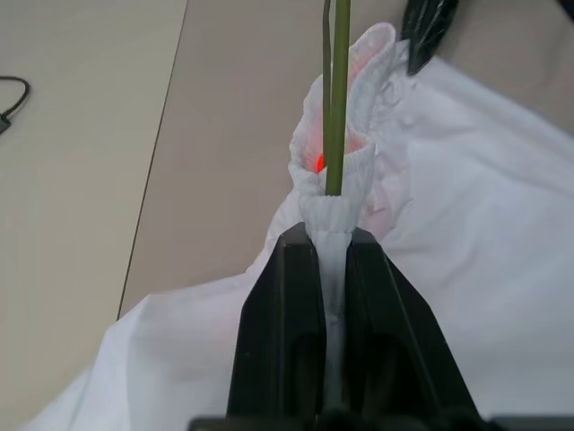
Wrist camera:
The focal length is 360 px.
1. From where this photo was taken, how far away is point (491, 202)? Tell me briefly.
Estimated at 220 mm.
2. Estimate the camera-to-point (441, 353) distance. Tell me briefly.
That's 60 mm.
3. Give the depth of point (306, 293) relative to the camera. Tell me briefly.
Roughly 63 mm from the viewpoint.
